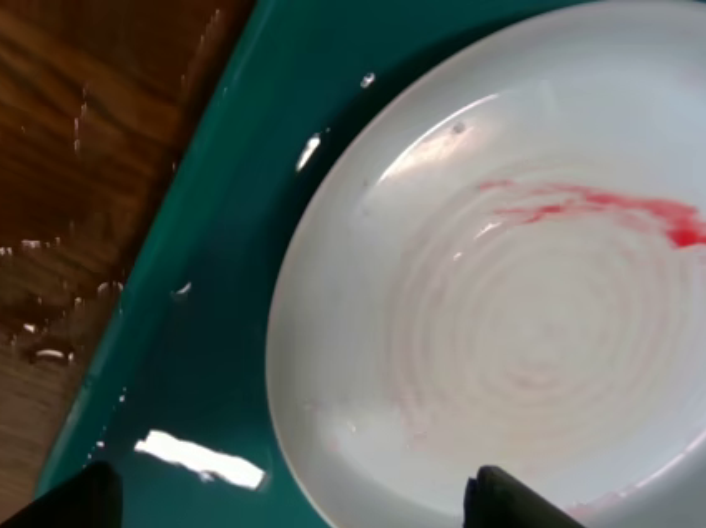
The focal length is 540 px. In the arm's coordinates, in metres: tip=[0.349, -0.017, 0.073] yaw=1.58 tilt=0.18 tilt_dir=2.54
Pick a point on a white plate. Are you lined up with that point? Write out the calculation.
White plate: at (550, 299)
Where the gripper would land: (270, 350)
Gap right in the image ≈ 0.090 m
Gap up in the image ≈ 0.009 m
Image right, in the arm's axes = (cos(yaw), sin(yaw)) = (cos(1.58), sin(1.58)) = (-0.009, 1.000)
Image up, in the arm's axes = (-sin(yaw), cos(yaw)) = (-1.000, -0.009)
Move = gap right · image right + gap up · image up = 0.090 · (-0.009, 1.000) + 0.009 · (-1.000, -0.009) = (-0.010, 0.090) m
New position = tip + move = (0.349, -0.017) + (-0.010, 0.090) = (0.339, 0.073) m
Distance to move = √((-0.010)² + 0.090²) = 0.091 m
Lined up (within 0.02 m)? 0.091 ≥ 0.02, so no
